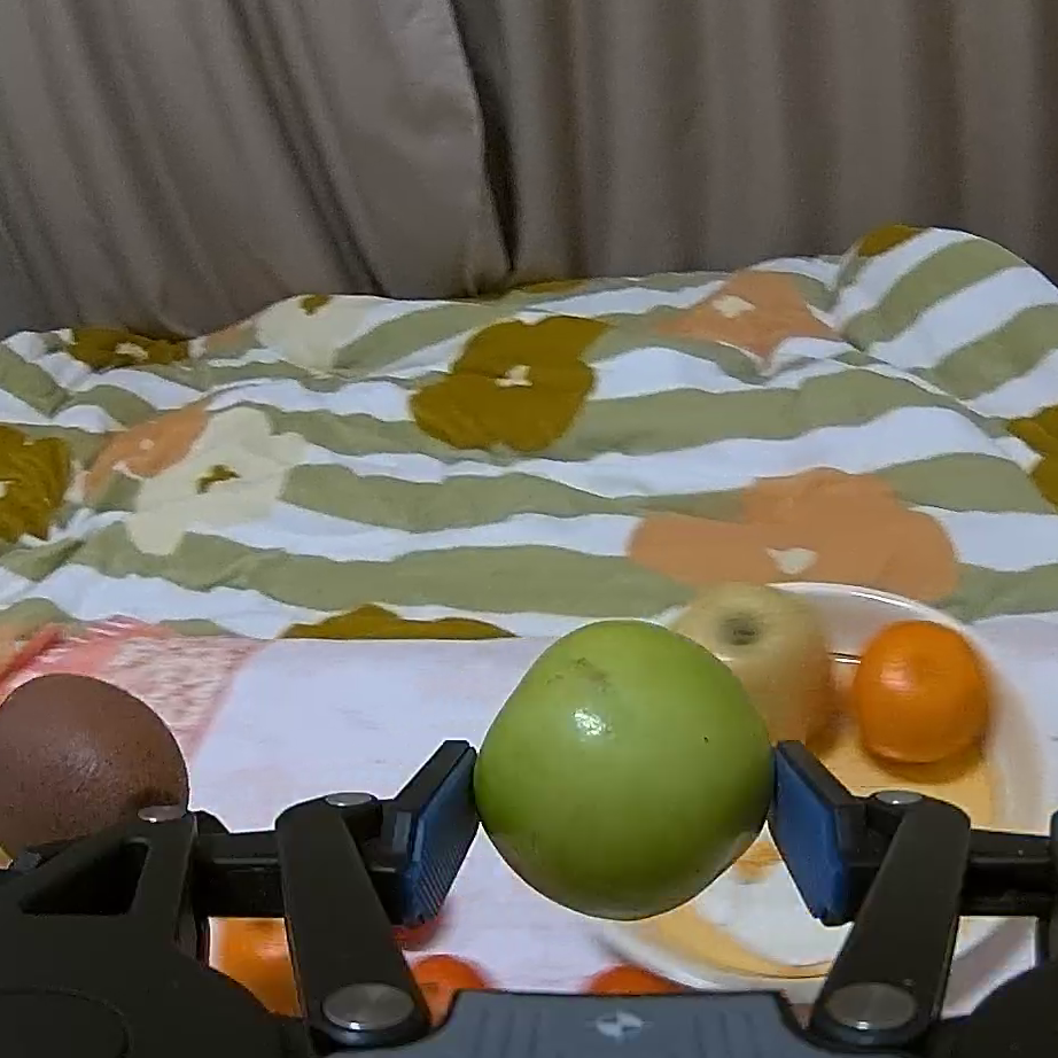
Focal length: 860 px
- In the camera's image, would moving the green apple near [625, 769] straight to the left head it toward the orange near [919, 685]?
- no
- Seen from the camera, does reaching the orange near [919, 685] from its right put the hand between the green apple and the orange near [919, 685]?
- no
